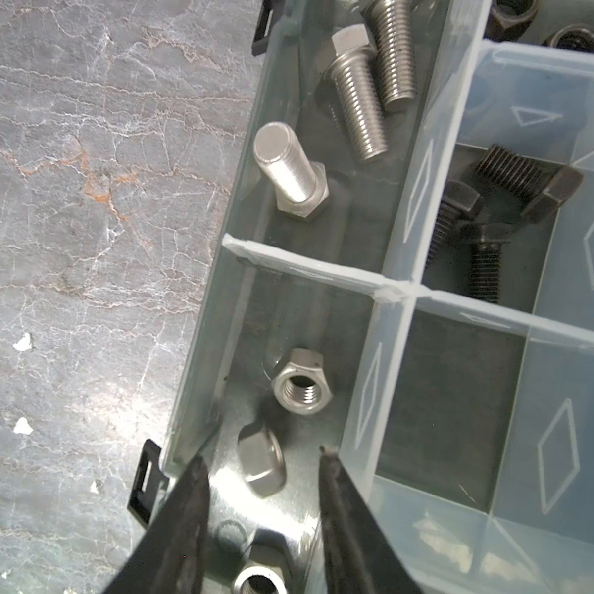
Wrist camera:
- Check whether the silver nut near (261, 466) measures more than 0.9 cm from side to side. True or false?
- True.
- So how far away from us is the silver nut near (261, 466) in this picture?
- Depth: 15.0 cm.
